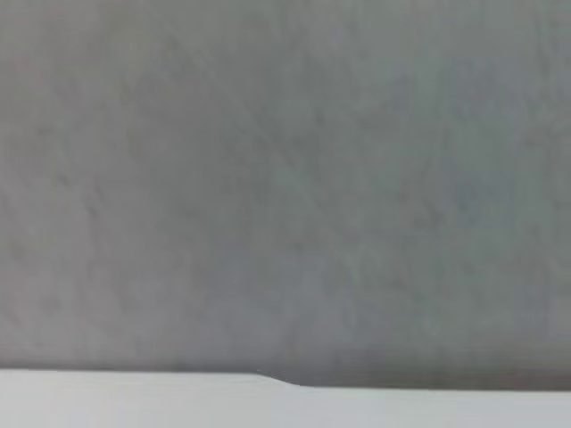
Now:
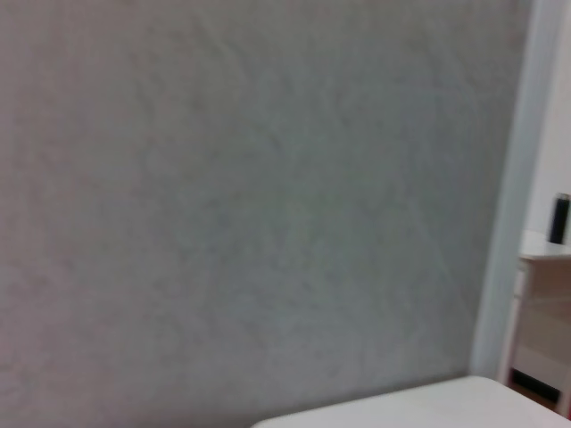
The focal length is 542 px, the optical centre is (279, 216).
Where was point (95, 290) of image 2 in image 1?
[486, 237]
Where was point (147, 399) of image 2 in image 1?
[521, 349]
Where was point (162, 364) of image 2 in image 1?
[536, 318]
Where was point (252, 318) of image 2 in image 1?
out of view
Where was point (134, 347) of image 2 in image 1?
[513, 296]
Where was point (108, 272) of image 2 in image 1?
[498, 222]
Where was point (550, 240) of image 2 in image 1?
out of view
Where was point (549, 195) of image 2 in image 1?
out of view
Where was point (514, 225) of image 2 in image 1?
out of view
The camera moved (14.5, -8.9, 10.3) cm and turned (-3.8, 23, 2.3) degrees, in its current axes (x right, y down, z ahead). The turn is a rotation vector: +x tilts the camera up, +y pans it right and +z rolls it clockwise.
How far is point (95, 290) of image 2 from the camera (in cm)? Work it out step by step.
Match in image 1: (486, 237)
Lens distortion: small
Corrected for the turn = (486, 237) rotated by (3.8, -23, -2.3) degrees = (259, 197)
Disparity in x = 259 - 95 = 164 px
Pixels from centre = 259 - 279 = -20 px
Depth = (focal length * move right - pixels from centre * move ahead) / disparity = (542 * 14.5 - (-20) * 10.3) / 164 = (7859 - (-206)) / 164 = 8065 / 164 = 49.2 cm
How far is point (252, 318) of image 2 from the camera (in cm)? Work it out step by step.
Match in image 1: out of view, so can't triangulate
Depth ≈ 60.5 cm
